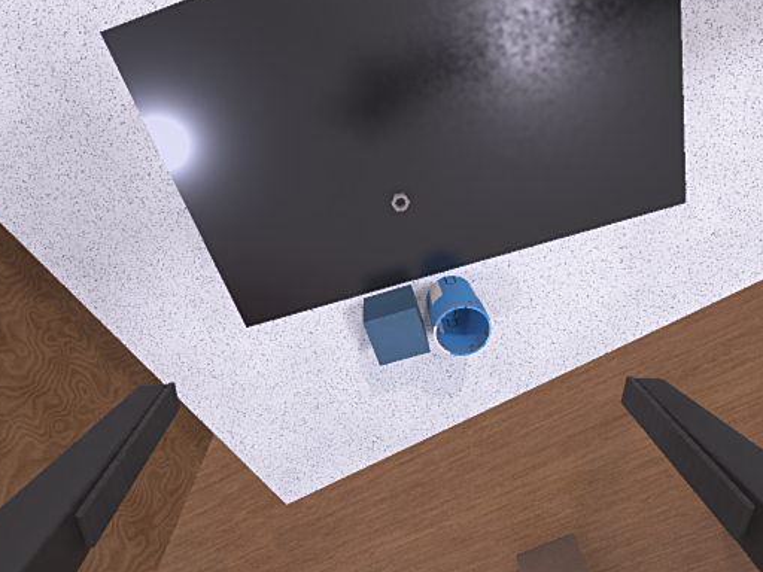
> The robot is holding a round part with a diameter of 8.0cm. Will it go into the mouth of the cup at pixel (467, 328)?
No
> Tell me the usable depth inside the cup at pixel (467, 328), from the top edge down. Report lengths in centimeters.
5.6
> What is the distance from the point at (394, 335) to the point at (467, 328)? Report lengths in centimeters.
6.9
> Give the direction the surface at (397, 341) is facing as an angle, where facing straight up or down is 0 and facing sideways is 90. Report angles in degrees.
0
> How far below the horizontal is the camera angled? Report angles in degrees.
64
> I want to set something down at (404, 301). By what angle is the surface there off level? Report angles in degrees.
90
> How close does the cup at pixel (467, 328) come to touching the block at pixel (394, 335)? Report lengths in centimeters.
0.7
